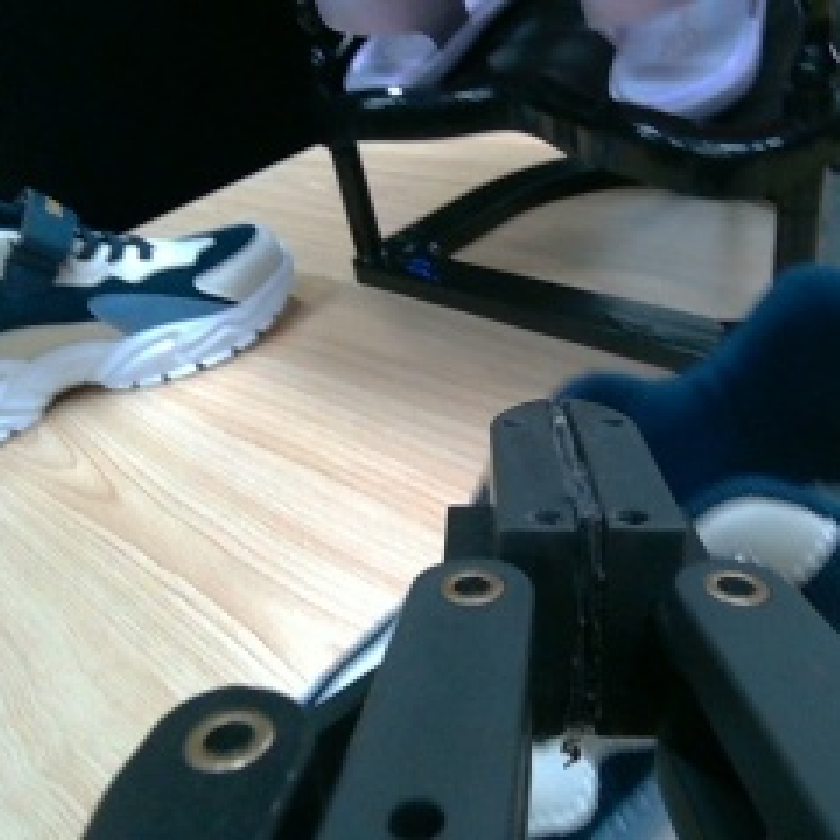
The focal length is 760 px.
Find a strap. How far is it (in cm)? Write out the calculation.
Pixel: (47, 225)
Opposite edges: (30, 293), (52, 201)
Size in pixels = √((52 − 30)² + (293 − 201)²) = 95 px
Real size ≈ 4.5 cm
Distance = focal length × real size ÷ size in pixels = 760 × 4.5 ÷ 95 = 36.0 cm
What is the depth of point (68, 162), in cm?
104.0
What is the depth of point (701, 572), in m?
0.072
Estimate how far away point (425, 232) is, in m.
0.461
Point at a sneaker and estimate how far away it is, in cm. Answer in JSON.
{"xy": [43, 306], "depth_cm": 34.9}
